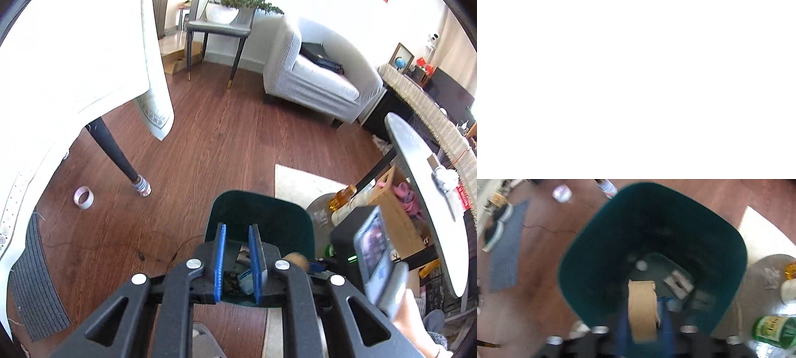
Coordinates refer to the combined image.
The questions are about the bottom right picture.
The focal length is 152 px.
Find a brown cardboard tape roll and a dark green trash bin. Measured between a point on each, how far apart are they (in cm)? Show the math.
Brown cardboard tape roll: pixel (643, 309), depth ≈ 9.3 cm
Dark green trash bin: pixel (600, 243), depth ≈ 25.5 cm
Offset in the image plane ≈ 9.8 cm
Depth offset = 25.5 - 9.3 = 16.2 cm
Straight-line distance = √(offset in the image plane² + depth offset²) = √(9.8² + 16.2²) = 18.9 cm
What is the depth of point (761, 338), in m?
0.216
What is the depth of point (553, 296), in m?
0.484
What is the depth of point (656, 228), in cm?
34.0
